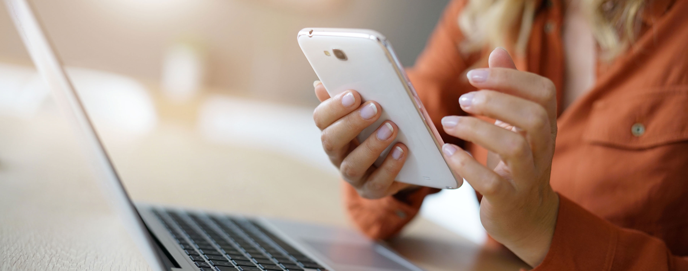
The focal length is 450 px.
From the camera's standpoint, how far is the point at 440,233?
81 centimetres

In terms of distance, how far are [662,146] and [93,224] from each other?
0.72 meters

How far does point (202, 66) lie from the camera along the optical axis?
3078 mm

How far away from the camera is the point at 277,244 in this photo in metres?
0.55

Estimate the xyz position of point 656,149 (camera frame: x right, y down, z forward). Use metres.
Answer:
(0.42, 0.02, 0.60)

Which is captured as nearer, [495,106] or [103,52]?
[495,106]

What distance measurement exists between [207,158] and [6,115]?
0.50m

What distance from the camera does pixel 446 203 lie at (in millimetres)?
1393

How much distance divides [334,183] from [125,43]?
251cm

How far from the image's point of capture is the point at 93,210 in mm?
582

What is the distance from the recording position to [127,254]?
0.42 metres

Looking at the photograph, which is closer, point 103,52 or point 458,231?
point 458,231

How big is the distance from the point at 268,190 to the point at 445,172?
0.57m

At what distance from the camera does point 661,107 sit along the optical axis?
2.00 feet

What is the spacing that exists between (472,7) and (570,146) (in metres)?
0.41

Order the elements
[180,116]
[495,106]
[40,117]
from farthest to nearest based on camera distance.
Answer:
[180,116], [40,117], [495,106]

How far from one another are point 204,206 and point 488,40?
63 cm

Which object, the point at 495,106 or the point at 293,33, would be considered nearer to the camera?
the point at 495,106

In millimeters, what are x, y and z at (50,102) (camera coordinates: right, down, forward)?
(-783, -88, 1198)

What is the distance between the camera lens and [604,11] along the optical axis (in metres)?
0.73

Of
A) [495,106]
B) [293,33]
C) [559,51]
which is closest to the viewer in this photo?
[495,106]

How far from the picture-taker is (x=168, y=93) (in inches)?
100

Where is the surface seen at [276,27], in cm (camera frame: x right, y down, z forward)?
(-44, -72, 298)
